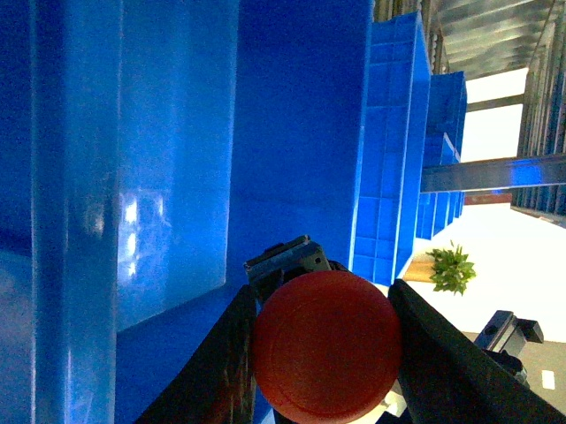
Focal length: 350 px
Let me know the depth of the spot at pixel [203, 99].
38.6 cm

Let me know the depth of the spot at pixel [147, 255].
33.2 cm

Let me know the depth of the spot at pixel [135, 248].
31.7 cm

